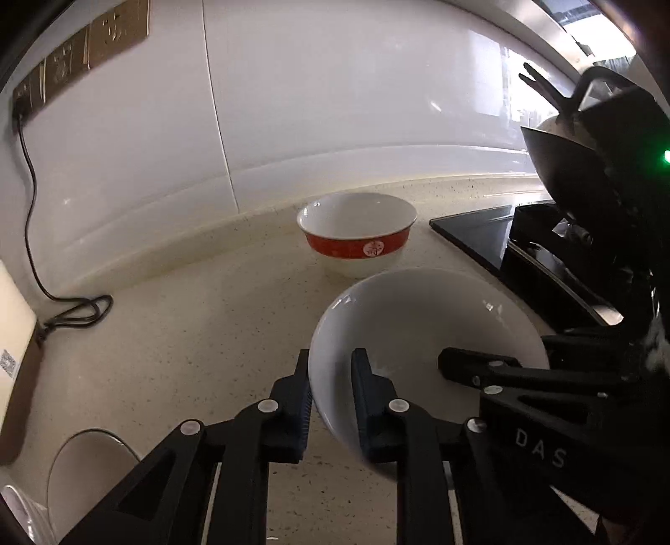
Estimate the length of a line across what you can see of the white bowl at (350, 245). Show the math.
Real span ≈ 9.5 cm
Opposite edges: (305, 234), (408, 234)
Span in pixels = 408 - 305 = 103 px
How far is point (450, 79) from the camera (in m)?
0.319
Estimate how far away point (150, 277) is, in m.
0.285
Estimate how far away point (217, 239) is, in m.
0.314
